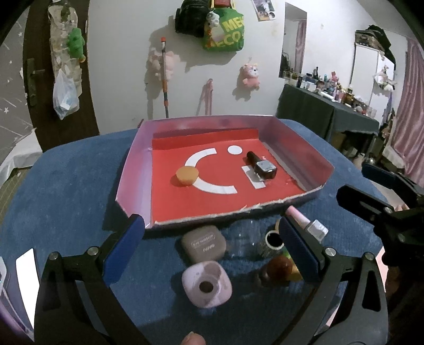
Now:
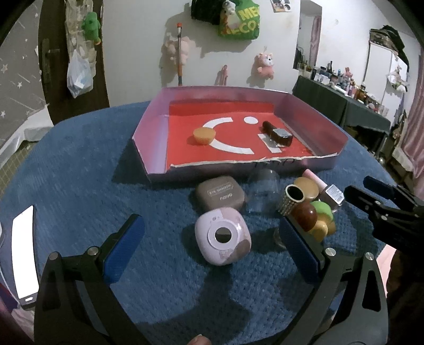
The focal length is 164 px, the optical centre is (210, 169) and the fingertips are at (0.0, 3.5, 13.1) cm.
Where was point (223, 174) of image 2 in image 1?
[206, 224]
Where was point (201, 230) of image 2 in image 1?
[187, 283]
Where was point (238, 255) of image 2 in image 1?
[221, 300]
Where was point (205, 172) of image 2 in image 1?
[188, 224]
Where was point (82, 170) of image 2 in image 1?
[73, 213]
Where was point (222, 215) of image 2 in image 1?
[204, 270]
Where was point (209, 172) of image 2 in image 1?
[192, 224]
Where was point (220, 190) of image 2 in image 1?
[203, 241]
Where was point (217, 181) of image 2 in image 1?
[200, 232]
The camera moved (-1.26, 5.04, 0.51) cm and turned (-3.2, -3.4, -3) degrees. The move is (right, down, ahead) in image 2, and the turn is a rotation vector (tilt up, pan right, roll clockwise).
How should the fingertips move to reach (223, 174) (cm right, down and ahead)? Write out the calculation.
In image 1: (206, 224)
Lens distortion: small
Without the rotation = (206, 224) rotated by (3.2, 3.4, 3) degrees = (213, 214)
Disparity in y = 214 - 174 = 40 px
Pixels from centre = 214 - 169 = 45 px
Depth = (focal length * move down - pixels from centre * move ahead) / disparity = (164 * 5.04 - 45 * 0.51) / 40 = (826.56 - 22.95) / 40 = 803.61 / 40 = 20.1 cm
Right of the camera = (x - centre x) * depth / focal length = (223 - 210) * 20.1 / 164 = 1.6 cm
Down from the camera = (y - centre y) * depth / focal length = (174 - 169) * 20.1 / 164 = 0.6 cm
From the fingertips = (right, down, depth) - fingertips = (1.6, 0.6, 20.1) - (0.0, 3.5, 13.1) = (1.6, -2.9, 7.0) cm
Is that point where the fingertips would close? no
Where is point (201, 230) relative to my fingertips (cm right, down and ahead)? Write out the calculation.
In image 1: (187, 283)
Lens distortion: too large to triangulate
Estimated depth ≈ 13.3 cm
Right of the camera ≈ -0.8 cm
Down from the camera ≈ 5.2 cm
From the fingertips = (right, down, depth) - fingertips = (-0.8, 5.2, 13.3) - (0.0, 3.5, 13.1) = (-0.8, 1.7, 0.2) cm
Is that point where the fingertips would close? maybe
